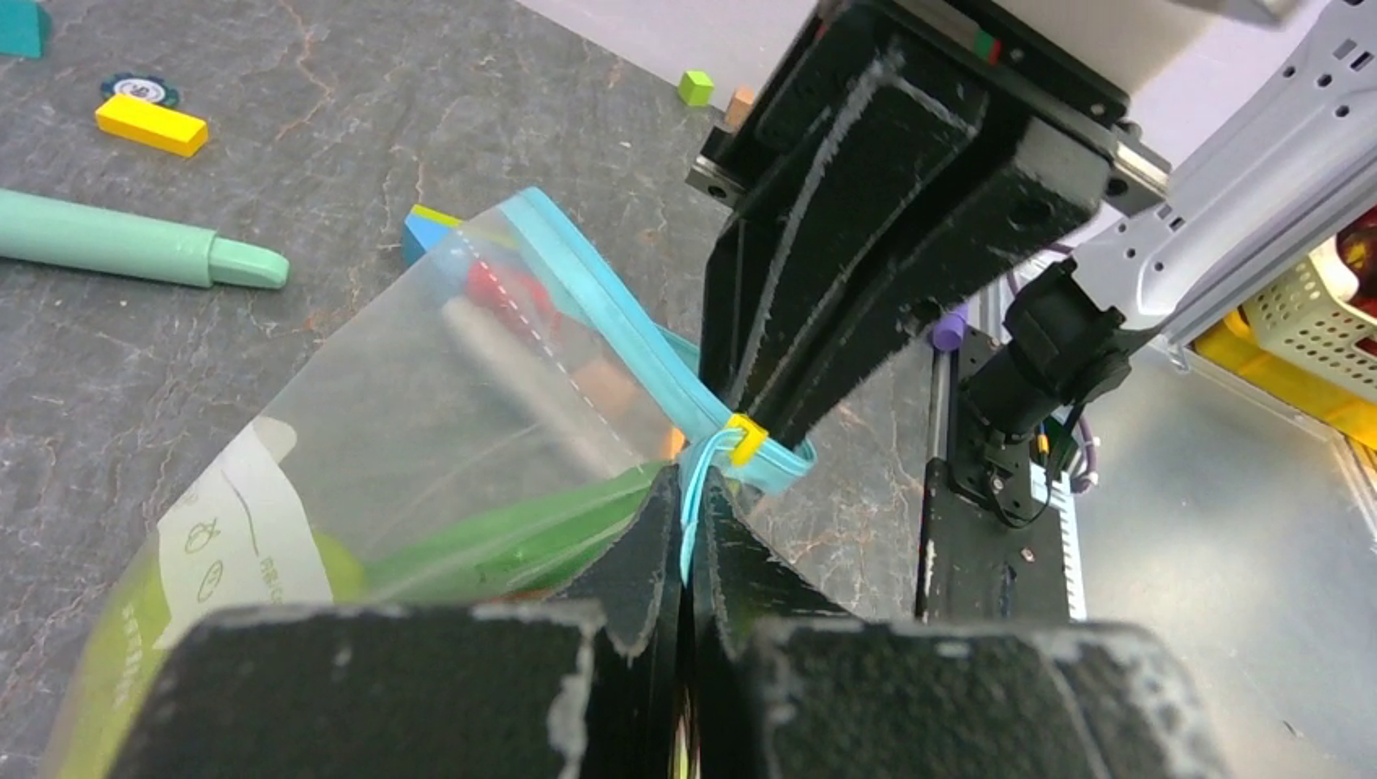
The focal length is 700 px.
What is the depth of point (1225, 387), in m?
0.789
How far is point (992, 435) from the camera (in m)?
0.556
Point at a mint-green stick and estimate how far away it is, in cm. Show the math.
Pixel: (64, 234)
Edges: (136, 275), (147, 218)
Span in pixels = sqrt((147 - 136)^2 + (275 - 218)^2) = 58 px
Real span ≈ 3.1 cm
Depth = focal length * real span / span in pixels = 700 * 3.1 / 58 = 37.4 cm
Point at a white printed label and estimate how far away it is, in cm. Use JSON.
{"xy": [241, 563], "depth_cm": 17.1}
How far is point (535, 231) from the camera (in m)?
0.174
